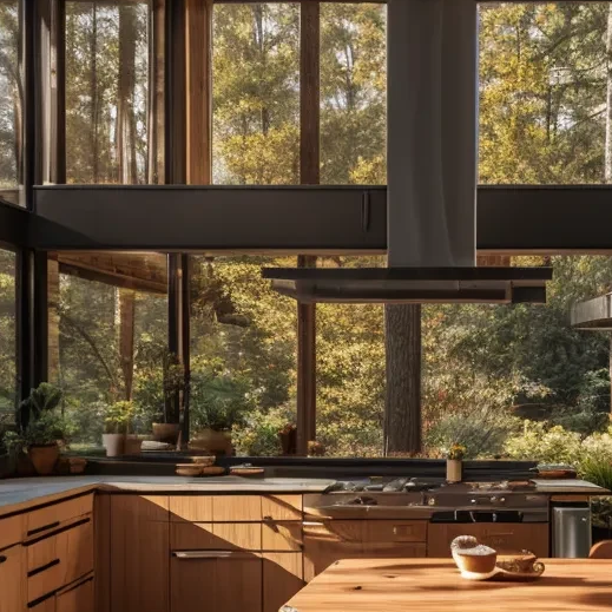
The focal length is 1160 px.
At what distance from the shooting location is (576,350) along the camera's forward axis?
46.4 feet

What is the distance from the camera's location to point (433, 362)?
13.4 m

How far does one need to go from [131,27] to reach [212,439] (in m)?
3.03

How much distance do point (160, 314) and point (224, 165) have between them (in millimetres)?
2240

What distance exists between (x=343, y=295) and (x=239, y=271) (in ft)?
13.1

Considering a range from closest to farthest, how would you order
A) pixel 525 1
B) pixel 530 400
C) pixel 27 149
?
pixel 27 149, pixel 525 1, pixel 530 400

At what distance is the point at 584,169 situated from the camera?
1165 centimetres

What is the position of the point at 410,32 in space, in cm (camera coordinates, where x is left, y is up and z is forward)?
(-70, 180, 785)

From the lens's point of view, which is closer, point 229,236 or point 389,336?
point 229,236

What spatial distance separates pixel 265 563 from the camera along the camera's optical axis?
6.92 meters

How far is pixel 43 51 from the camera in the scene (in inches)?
285

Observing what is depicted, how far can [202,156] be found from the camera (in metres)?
9.45

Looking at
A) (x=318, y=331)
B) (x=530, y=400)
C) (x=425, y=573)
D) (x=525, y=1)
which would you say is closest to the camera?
(x=425, y=573)

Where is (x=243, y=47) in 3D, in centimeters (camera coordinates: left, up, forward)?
(53, 217, 1002)

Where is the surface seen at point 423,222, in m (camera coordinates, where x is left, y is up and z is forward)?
(-0.74, 0.52, 7.35)

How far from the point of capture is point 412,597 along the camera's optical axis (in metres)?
3.91

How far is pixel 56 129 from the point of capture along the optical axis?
7429mm

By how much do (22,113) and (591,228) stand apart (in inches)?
143

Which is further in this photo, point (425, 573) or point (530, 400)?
point (530, 400)

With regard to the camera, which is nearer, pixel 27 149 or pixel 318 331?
pixel 27 149

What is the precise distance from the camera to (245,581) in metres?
6.92

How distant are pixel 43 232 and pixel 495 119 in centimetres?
597

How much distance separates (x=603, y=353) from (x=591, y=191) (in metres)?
6.99
